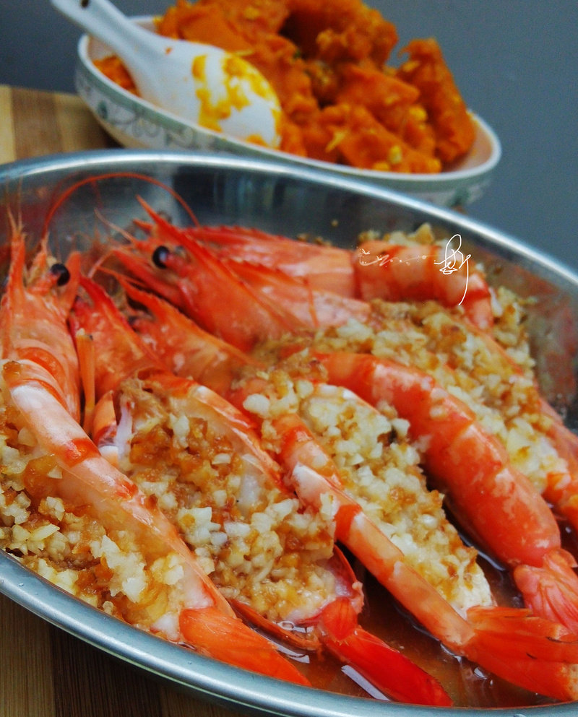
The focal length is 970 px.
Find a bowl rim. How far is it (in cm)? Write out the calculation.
Location: (279, 154)
Edge pixels: (86, 76), (490, 171)
Apparent size = √((490 - 86)² + (171 - 76)²) = 415 px
Physical size ≈ 18.4 cm
Distance = focal length × physical size / apparent size = 970 × 18.4 / 415 = 43.0 cm
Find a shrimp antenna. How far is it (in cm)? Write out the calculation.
Location: (112, 176)
Edge pixels: (58, 196), (177, 192)
Apparent size = √((177 - 58)² + (196 - 192)²) = 119 px
Physical size ≈ 4.4 cm
Distance = focal length × physical size / apparent size = 970 × 4.4 / 119 = 35.9 cm
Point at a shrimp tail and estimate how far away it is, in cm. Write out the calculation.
Location: (378, 659)
Edge pixels: (321, 614), (449, 705)
Apparent size = √((449 - 321)² + (705 - 614)²) = 157 px
Physical size ≈ 4.4 cm
Distance = focal length × physical size / apparent size = 970 × 4.4 / 157 = 27.2 cm
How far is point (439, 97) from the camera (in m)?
0.504
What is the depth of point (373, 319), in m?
0.354
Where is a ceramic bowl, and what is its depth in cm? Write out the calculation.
Location: (191, 136)
Edge pixels: (78, 92), (485, 185)
Apparent size = √((485 - 78)² + (185 - 92)²) = 417 px
Physical size ≈ 18.6 cm
Distance = focal length × physical size / apparent size = 970 × 18.6 / 417 = 43.3 cm
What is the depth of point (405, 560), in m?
0.285
